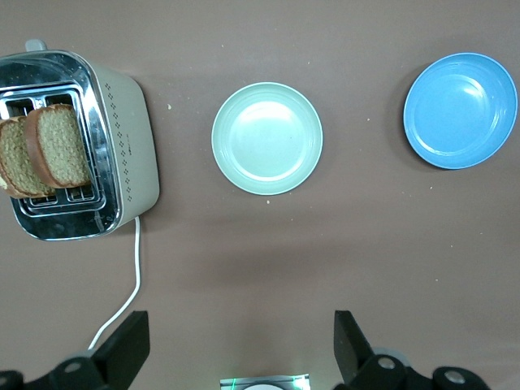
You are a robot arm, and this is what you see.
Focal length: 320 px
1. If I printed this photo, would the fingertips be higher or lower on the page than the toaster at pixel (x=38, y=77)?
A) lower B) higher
A)
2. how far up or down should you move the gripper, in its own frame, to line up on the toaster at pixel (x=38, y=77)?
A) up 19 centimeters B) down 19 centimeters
A)
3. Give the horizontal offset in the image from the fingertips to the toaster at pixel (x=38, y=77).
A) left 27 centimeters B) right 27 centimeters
A)
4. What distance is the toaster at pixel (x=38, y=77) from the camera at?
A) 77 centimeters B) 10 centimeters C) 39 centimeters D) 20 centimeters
C)
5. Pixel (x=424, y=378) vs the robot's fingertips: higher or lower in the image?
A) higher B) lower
B)
